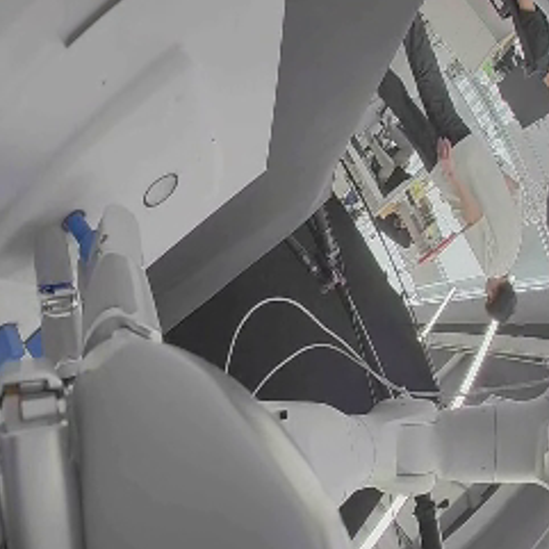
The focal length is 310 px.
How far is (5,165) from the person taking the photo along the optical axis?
71 mm

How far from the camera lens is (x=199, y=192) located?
203mm

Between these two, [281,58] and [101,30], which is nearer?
[101,30]

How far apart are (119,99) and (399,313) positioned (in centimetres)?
149.7

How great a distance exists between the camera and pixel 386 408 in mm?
428

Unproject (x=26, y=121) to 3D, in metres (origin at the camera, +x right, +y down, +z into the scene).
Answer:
(-0.070, -0.040, 0.068)

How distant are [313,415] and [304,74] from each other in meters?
0.259

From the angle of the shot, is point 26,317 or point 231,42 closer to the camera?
point 231,42

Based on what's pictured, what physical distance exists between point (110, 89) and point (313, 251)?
0.769 meters

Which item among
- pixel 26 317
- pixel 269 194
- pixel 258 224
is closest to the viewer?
pixel 26 317

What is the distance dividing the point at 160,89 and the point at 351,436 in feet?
1.134

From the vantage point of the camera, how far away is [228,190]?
24.3 centimetres

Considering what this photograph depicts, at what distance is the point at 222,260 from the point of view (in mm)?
442

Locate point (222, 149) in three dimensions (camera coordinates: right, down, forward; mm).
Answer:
(-29, -61, 182)

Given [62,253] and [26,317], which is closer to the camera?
[62,253]

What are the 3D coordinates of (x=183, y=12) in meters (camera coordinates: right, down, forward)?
(-0.025, -0.070, 0.087)

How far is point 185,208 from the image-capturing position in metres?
0.208

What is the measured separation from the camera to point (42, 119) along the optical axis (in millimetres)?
72

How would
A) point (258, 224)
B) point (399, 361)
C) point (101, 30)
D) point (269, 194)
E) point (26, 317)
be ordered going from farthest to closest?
point (399, 361)
point (258, 224)
point (269, 194)
point (26, 317)
point (101, 30)

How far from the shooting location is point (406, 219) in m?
3.620

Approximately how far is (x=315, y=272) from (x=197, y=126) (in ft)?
2.233

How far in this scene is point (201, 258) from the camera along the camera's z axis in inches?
14.08

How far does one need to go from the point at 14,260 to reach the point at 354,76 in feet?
0.854
